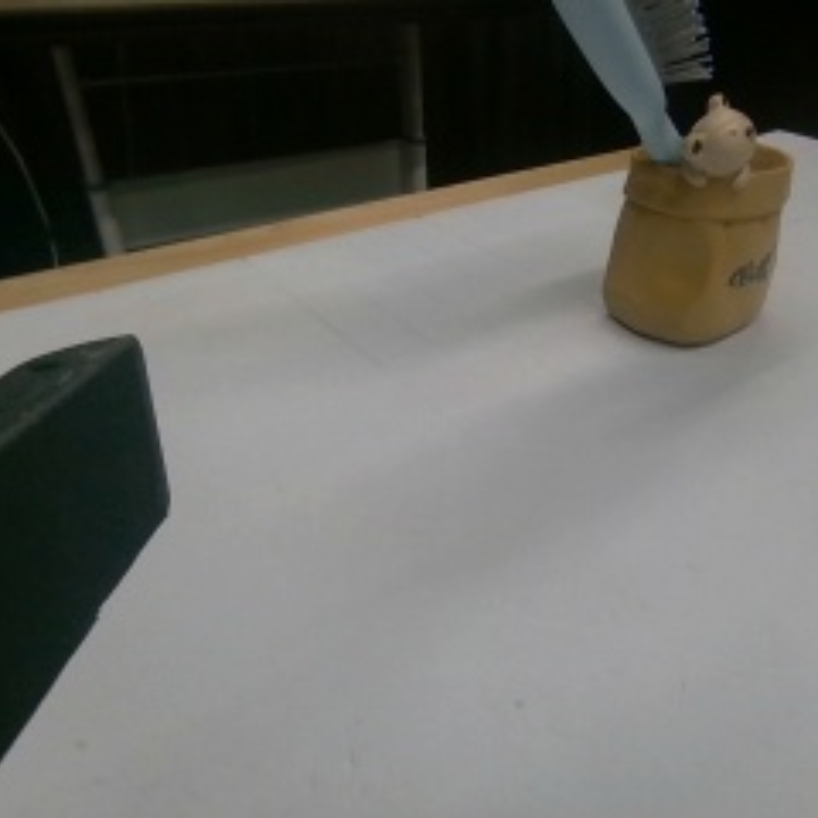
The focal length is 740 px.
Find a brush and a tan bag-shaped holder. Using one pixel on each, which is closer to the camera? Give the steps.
Brush: at (642, 42), depth ≈ 27.3 cm
Tan bag-shaped holder: at (693, 243), depth ≈ 31.8 cm
Compare the depths: 27.3 < 31.8
Answer: brush
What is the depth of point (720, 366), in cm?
33.1
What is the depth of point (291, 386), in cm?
31.2
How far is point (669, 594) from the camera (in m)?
0.217
